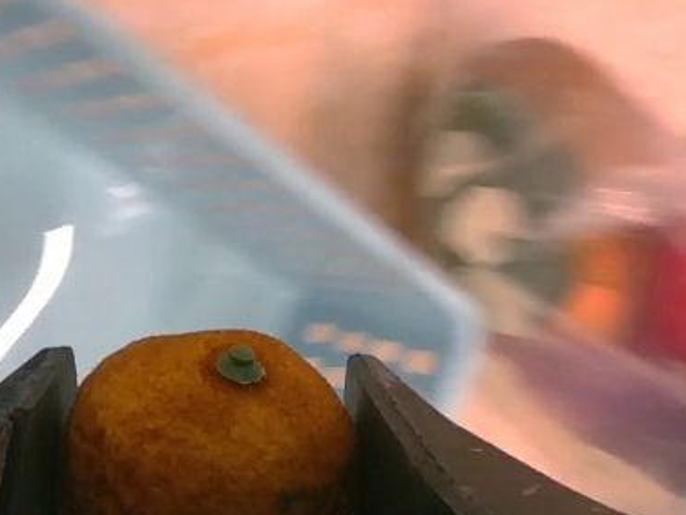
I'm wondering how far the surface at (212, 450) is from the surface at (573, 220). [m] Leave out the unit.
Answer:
0.195
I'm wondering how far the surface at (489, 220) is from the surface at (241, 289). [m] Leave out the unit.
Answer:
0.098
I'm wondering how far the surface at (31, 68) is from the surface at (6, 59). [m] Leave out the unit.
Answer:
0.007
